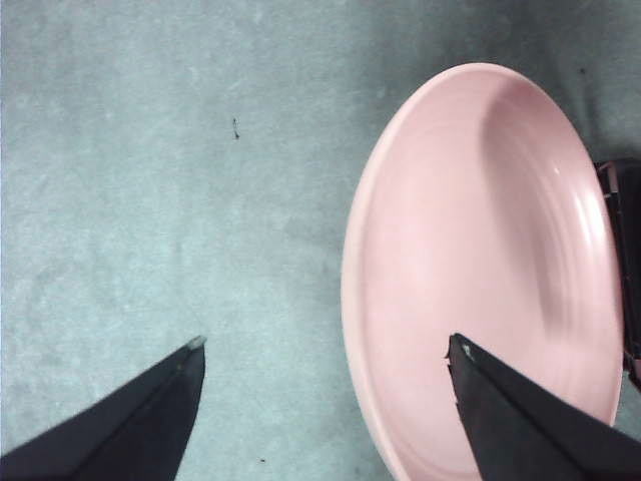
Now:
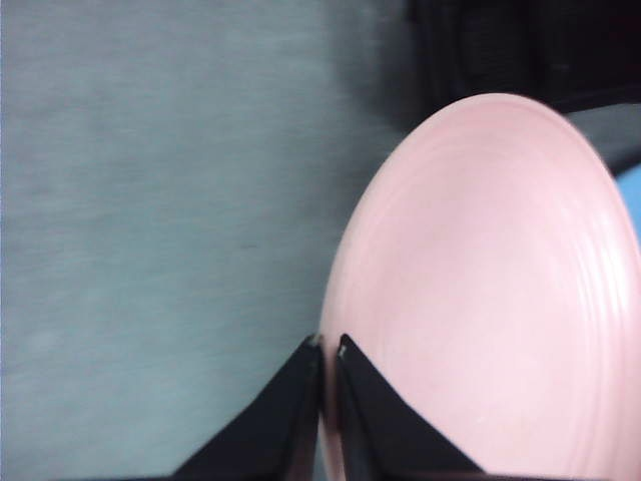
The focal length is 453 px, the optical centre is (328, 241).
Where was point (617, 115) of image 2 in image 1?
out of view
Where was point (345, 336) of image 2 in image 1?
on the gripper
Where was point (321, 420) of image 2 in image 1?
on the gripper
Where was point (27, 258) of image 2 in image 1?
[50, 419]
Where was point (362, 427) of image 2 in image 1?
on the gripper
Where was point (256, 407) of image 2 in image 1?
on the gripper
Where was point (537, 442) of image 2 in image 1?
out of view
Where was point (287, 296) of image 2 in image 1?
out of view
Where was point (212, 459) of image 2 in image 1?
on the gripper
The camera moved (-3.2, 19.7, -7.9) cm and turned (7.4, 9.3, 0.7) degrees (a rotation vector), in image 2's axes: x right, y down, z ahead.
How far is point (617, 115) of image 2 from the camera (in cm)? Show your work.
Same point in image 1: out of view, so can't triangulate
Estimated depth ≈ 35.0 cm
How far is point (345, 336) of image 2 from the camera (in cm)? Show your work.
Same point in image 1: it moves with the camera, so can't triangulate
Estimated depth ≈ 11.9 cm
